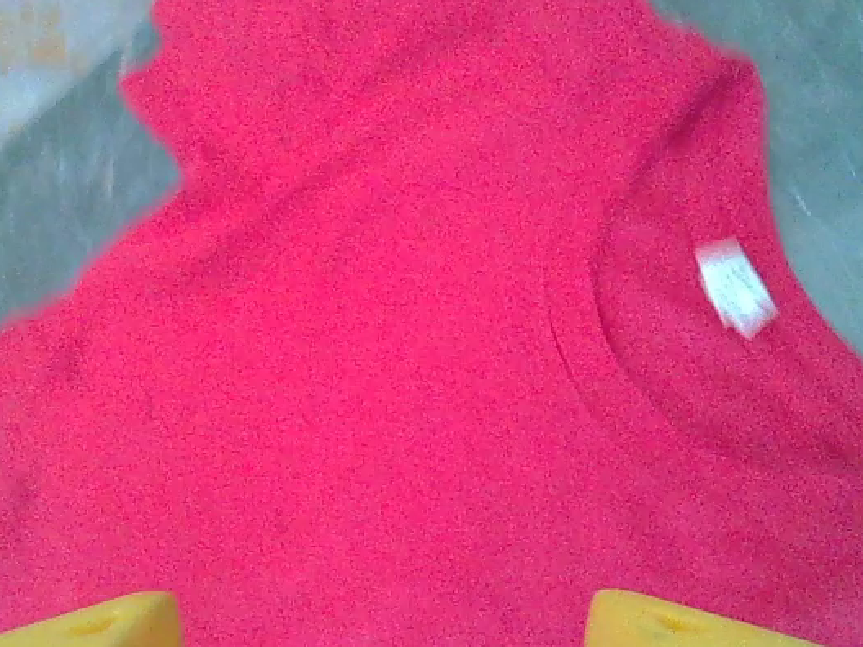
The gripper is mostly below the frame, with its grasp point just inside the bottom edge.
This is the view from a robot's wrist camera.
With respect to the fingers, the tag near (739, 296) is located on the right.
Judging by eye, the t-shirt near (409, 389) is 30.8 centimeters from the camera.
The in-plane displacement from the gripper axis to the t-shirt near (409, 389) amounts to 1.3 centimeters right and 6.6 centimeters down.
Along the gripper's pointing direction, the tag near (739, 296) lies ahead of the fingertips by 16.8 centimeters.
